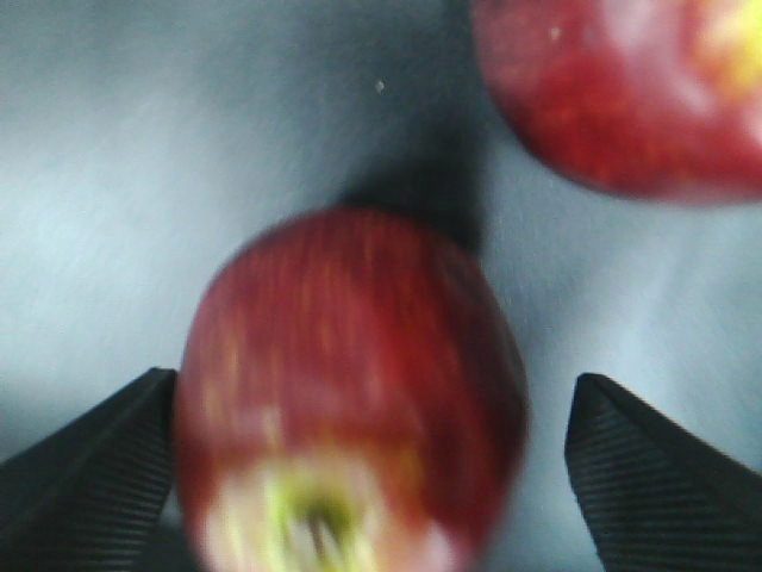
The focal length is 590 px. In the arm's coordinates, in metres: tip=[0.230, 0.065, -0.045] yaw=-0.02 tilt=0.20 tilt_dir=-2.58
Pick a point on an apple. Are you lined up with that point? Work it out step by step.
Apple: pixel (350, 405)
Spot straight below the gripper: (383, 411)
Error right in the picture ~ -0.001 m
Error up in the picture ~ 0.022 m
Picture right, in the arm's axes = (cos(yaw), sin(yaw)) = (cos(-0.02), sin(-0.02)) = (1.000, -0.020)
Picture up, in the arm's axes = (-sin(yaw), cos(yaw)) = (0.020, 1.000)
Move = error right * picture right + error up * picture up = -0.001 * (1.000, -0.020) + 0.022 * (0.020, 1.000) = (-0.001, 0.022) m
Target = tip + move = (0.230, 0.065) + (-0.001, 0.022) = (0.229, 0.087) m
Length of the move = sqrt((-0.001)**2 + 0.022**2) = 0.022 m
Lined up (within 0.02 m)? 0.022 >= 0.02, so no
